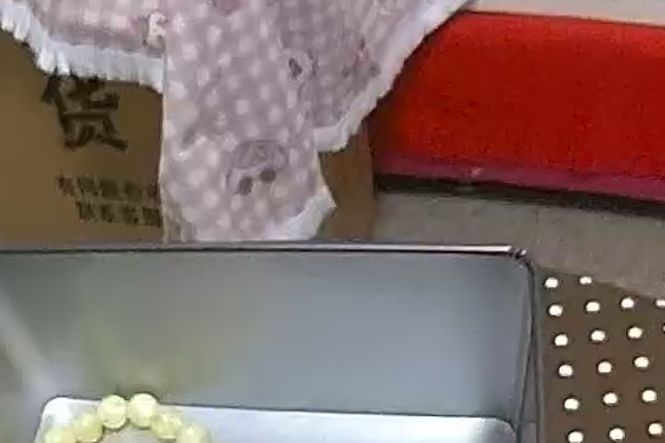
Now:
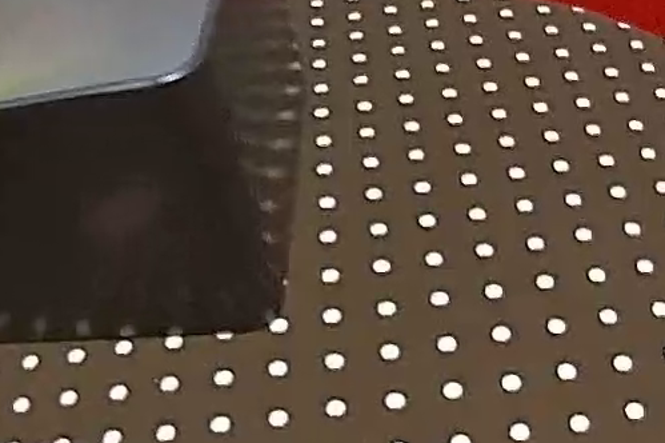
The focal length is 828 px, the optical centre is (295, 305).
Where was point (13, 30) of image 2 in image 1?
[208, 350]
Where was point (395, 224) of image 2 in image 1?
out of view
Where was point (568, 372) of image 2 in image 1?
out of view
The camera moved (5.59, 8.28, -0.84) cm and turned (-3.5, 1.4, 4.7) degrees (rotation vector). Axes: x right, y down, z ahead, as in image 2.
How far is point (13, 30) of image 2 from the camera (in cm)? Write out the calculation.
In image 1: (208, 350)
Lens distortion: too large to triangulate
Depth ~ 22.7 cm
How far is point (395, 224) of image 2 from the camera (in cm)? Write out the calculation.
In image 1: out of view, so can't triangulate
Depth ~ 19.5 cm
